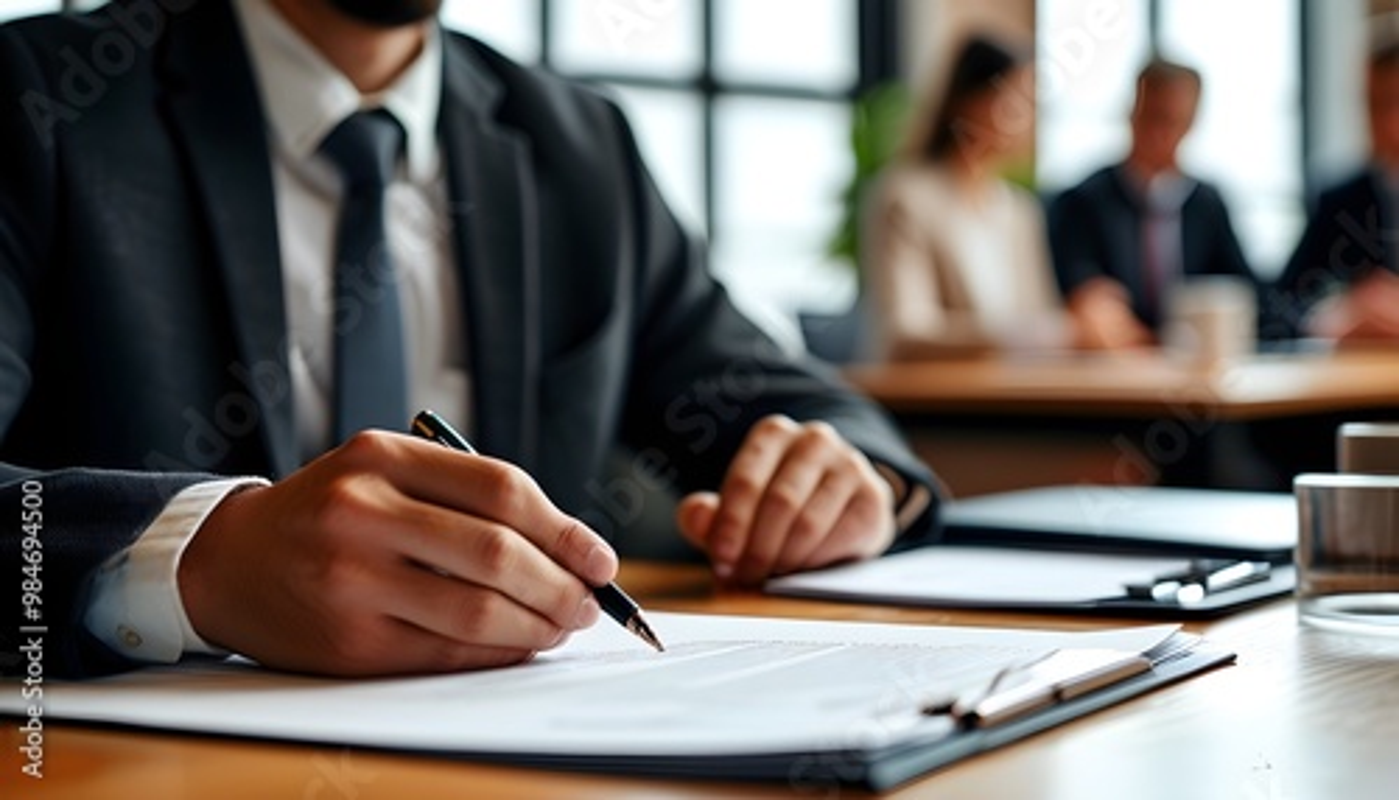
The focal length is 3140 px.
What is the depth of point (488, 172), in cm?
189.1
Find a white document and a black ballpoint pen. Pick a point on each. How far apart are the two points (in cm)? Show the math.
White document: pixel (986, 574), depth ~ 159.7 cm
Black ballpoint pen: pixel (600, 594), depth ~ 131.3 cm
Gap across the image ~ 18.7 cm
Depth gap = 159.7 - 131.3 = 28.4 cm
Distance = sqrt(gap across the image**2 + depth gap**2) = sqrt(18.7**2 + 28.4**2) = 34.0 cm
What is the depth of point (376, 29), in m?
1.85
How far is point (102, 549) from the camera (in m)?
1.32
